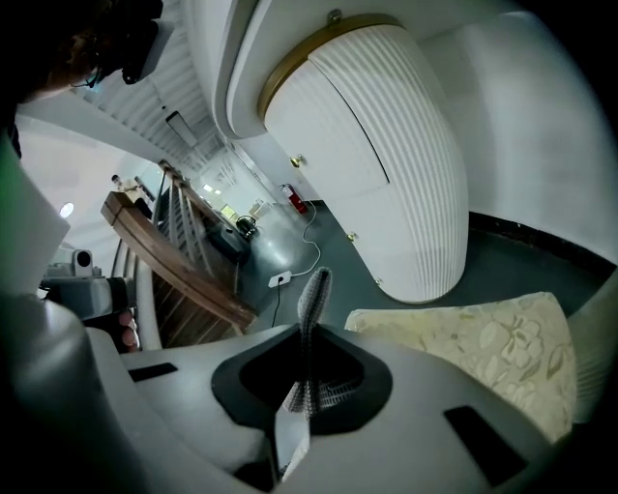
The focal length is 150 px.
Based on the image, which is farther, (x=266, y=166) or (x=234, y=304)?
(x=266, y=166)

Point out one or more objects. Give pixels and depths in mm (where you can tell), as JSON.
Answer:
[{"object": "cloth", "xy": [484, 347]}, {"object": "wooden stair rail", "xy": [179, 266], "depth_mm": 689}, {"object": "ribbed white rounded panel", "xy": [386, 144], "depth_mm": 168}]

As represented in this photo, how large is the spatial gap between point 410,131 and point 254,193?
4.549m

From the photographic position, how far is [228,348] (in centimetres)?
6.2

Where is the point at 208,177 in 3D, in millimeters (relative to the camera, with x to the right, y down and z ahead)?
(-2887, -2010, 3472)

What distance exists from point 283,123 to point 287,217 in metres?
2.122

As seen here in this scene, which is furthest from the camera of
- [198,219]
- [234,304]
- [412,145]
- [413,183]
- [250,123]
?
[198,219]

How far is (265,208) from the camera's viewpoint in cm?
420.9

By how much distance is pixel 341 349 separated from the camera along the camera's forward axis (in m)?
0.070

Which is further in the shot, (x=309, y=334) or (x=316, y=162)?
(x=316, y=162)

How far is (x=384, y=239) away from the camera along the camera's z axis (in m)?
0.306

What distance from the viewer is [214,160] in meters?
3.401

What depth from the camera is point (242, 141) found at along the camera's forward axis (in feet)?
6.588

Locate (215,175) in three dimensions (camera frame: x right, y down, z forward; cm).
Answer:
(-269.9, -207.0, 353.2)

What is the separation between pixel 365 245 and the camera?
1.207 feet

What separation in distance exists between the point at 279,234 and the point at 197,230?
3.588 feet

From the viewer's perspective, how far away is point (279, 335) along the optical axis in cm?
8.3

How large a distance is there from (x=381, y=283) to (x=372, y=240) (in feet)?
0.807
